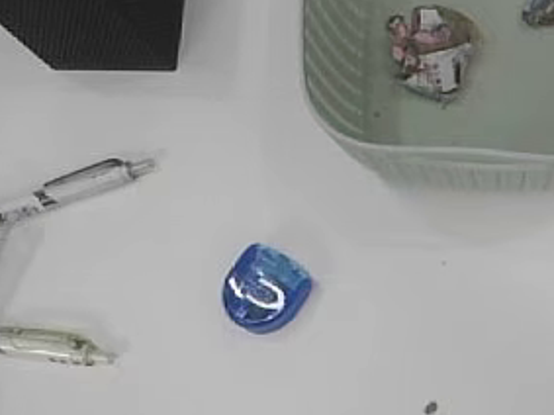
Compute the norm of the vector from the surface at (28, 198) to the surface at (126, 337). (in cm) 9.1 cm
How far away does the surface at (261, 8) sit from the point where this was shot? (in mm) 525 mm
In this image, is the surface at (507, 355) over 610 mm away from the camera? no
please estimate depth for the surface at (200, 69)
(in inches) 20.6 in
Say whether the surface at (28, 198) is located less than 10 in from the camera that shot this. no
